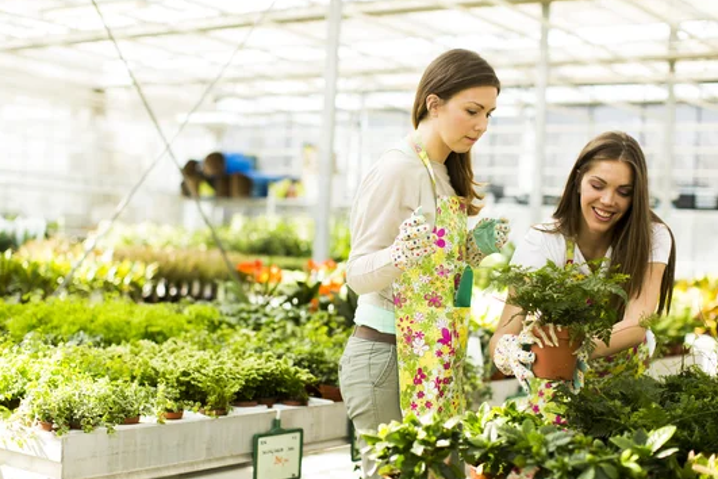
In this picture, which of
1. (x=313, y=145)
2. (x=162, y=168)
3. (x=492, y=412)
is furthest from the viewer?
(x=313, y=145)

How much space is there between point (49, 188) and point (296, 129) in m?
11.0

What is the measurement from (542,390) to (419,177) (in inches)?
22.7

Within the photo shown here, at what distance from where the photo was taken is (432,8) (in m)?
8.49

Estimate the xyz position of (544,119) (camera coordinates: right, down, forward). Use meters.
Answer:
(1.58, -1.02, 8.46)

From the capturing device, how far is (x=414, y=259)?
6.86ft

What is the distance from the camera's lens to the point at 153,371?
3413mm

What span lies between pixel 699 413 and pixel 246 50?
1083cm

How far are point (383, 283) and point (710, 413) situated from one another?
0.75m

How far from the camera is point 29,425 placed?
293 centimetres

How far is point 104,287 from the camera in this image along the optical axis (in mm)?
6110

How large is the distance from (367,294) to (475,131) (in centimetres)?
47

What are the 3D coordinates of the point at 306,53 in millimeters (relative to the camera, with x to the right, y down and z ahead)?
(-656, -2311, 12296)

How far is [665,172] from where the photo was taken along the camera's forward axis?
11.6 meters

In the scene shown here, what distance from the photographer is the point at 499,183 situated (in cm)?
1677

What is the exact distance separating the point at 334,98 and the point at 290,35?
5.41 metres

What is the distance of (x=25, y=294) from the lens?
5207mm

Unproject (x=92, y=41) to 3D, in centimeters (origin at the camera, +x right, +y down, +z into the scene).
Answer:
(-164, -122, 607)

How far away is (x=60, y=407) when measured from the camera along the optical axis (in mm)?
2877

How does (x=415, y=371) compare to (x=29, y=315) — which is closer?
(x=415, y=371)

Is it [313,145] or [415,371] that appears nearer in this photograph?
[415,371]

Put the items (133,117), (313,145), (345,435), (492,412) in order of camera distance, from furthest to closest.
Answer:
(313,145), (133,117), (345,435), (492,412)

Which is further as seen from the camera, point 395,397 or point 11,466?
point 11,466
